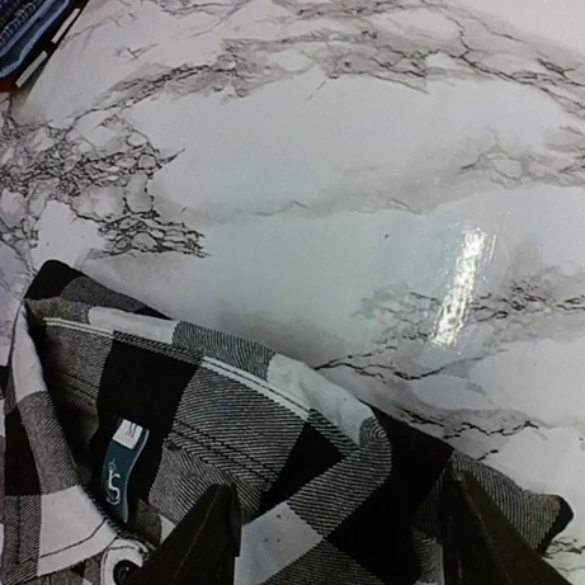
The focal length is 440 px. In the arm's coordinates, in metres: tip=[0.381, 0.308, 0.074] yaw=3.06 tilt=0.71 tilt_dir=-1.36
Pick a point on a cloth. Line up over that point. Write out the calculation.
Cloth: pixel (339, 484)
Going straight down, the gripper lands at: (338, 494)
Error right in the image ≈ 0.000 m
Error up in the image ≈ 0.003 m
Image right, in the arm's axes = (cos(yaw), sin(yaw)) = (cos(3.06), sin(3.06)) = (-0.997, 0.082)
Image up, in the arm's axes = (-sin(yaw), cos(yaw)) = (-0.082, -0.997)
Move = error right × image right + error up × image up = 0.000 × (-0.997, 0.082) + 0.003 × (-0.082, -0.997) = (0.000, -0.003) m
Target = tip + move = (0.381, 0.308) + (0.000, -0.003) = (0.381, 0.305) m
Distance to move = √(0.000² + (-0.003)²) = 0.003 m
Lined up to begin with (within 0.02 m)? 0.003 < 0.02, so yes
